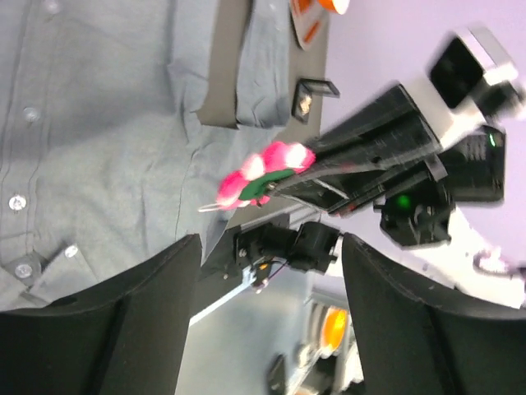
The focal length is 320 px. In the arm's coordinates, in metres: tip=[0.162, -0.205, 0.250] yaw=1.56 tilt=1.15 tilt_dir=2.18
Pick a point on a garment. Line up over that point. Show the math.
Garment: pixel (112, 164)
Spot straight below the gripper: (25, 181)
Gap right in the picture ≈ 0.076 m
Gap up in the picture ≈ 0.002 m
Picture right, in the arm's axes = (cos(yaw), sin(yaw)) = (cos(1.56), sin(1.56)) = (0.011, 1.000)
Picture up, in the arm's axes = (-sin(yaw), cos(yaw)) = (-1.000, 0.011)
Move = gap right × picture right + gap up × picture up = 0.076 × (0.011, 1.000) + 0.002 × (-1.000, 0.011) = (-0.001, 0.076) m
Goal = tip + move = (0.162, -0.205) + (-0.001, 0.076) = (0.161, -0.129) m
Length of the move = √((-0.001)² + 0.076²) = 0.076 m
Lined up to begin with (within 0.02 m)? 0.076 ≥ 0.02, so no
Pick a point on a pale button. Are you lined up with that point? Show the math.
Pale button: pixel (17, 202)
Spot straight below the gripper: (25, 181)
Gap right in the picture ≈ -0.006 m
Gap up in the picture ≈ -0.016 m
Picture right, in the arm's axes = (cos(yaw), sin(yaw)) = (cos(1.56), sin(1.56)) = (0.011, 1.000)
Picture up, in the arm's axes = (-sin(yaw), cos(yaw)) = (-1.000, 0.011)
Move = gap right × picture right + gap up × picture up = -0.006 × (0.011, 1.000) + (-0.016) × (-1.000, 0.011) = (0.016, -0.006) m
Goal = tip + move = (0.162, -0.205) + (0.016, -0.006) = (0.178, -0.211) m
Length of the move = √(0.016² + (-0.006)²) = 0.017 m
Lined up (within 0.02 m)? 0.017 < 0.02, so yes
